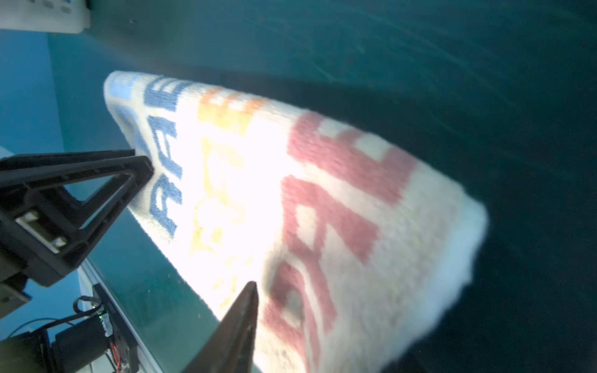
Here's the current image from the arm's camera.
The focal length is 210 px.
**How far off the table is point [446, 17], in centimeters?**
Around 0.0 cm.

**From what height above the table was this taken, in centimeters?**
Around 8.2 cm.

